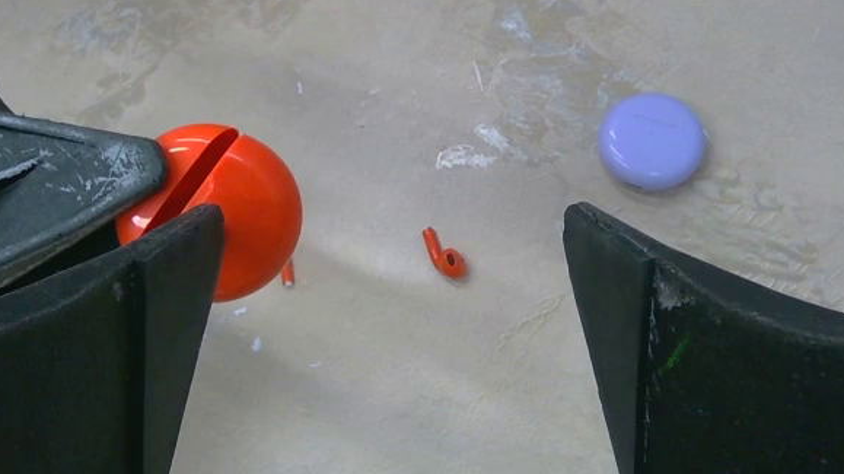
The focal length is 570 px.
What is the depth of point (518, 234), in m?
0.297
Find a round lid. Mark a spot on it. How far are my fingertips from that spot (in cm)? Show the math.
Where the fingertips would meet: pixel (393, 215), depth ≈ 15.0 cm
Round lid: pixel (652, 136), depth ≈ 27.6 cm
Forward = object depth − fingertip depth = 27.6 − 15.0 = 12.6 cm
Right of the fingertips ≈ 12.5 cm
Down from the fingertips ≈ -2.5 cm
Distance = √(forward² + right² + down²) = √(12.6² + 12.5² + (-2.5)²) = 17.9 cm
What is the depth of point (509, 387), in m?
0.273
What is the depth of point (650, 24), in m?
0.317
